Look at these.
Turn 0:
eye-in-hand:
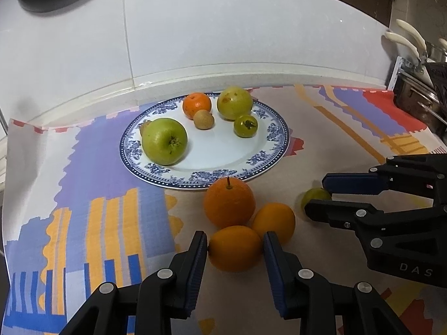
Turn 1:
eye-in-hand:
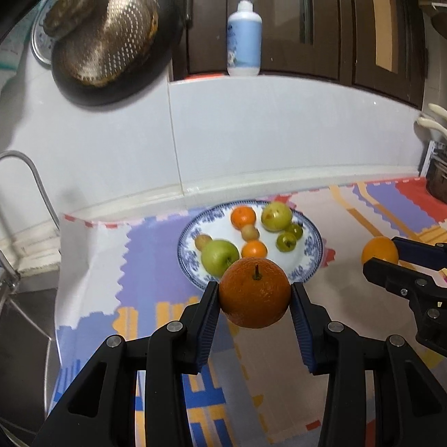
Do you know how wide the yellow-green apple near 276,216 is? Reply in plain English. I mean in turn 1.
Just about 4.9 centimeters.
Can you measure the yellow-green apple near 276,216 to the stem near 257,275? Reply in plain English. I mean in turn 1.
I get 22.7 centimeters.
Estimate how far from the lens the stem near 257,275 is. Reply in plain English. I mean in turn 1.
I'd estimate 9.9 centimeters.
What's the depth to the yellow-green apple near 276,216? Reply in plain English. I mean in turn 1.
It's roughly 31.9 centimeters from the lens.
